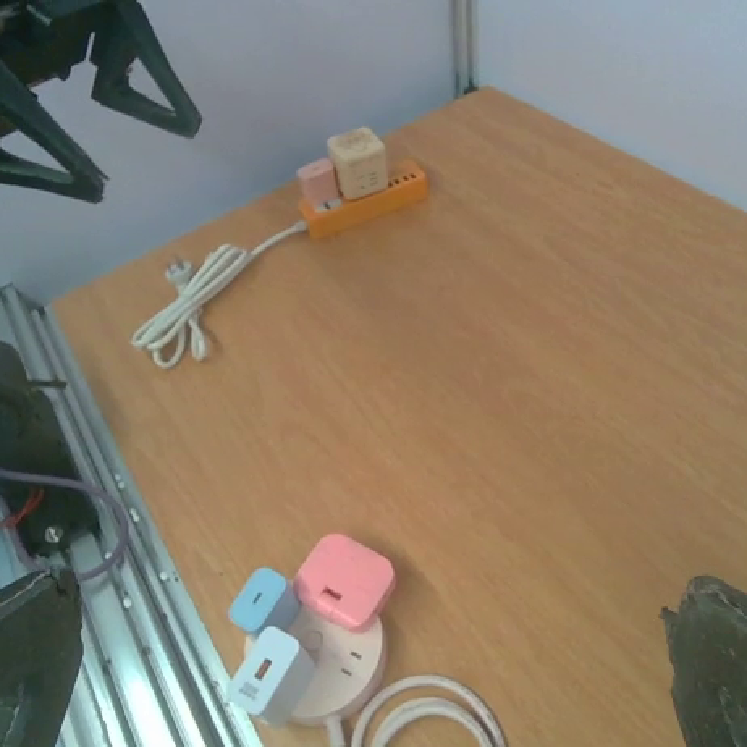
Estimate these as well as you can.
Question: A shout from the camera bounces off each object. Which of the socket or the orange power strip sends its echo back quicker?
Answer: the socket

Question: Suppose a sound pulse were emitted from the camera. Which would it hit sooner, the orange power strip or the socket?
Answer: the socket

